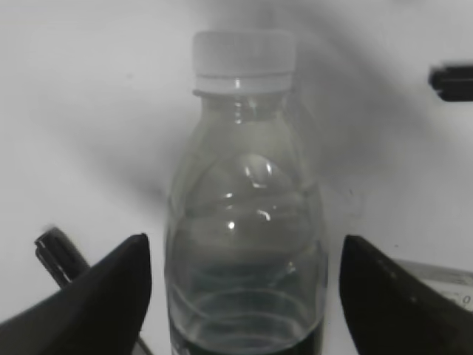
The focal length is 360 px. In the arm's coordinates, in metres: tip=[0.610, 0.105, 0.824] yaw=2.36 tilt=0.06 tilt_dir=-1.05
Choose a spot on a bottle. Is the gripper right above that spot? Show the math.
Bottle: pixel (247, 221)
Spot straight below the gripper: (248, 220)
Error right in the picture ~ -0.001 m
Error up in the picture ~ -0.001 m
Picture right, in the arm's axes = (cos(yaw), sin(yaw)) = (cos(2.36), sin(2.36)) = (-0.710, 0.704)
Picture up, in the arm's axes = (-sin(yaw), cos(yaw)) = (-0.704, -0.710)
Move = error right * picture right + error up * picture up = -0.001 * (-0.710, 0.704) + (-0.001) * (-0.704, -0.710) = (0.001, 0.000) m
Target = tip + move = (0.610, 0.105) + (0.001, 0.000) = (0.611, 0.105) m
Length of the move = sqrt(0.001**2 + 0.000**2) = 0.001 m
Lined up (within 0.02 m)? 0.001 < 0.02, so yes
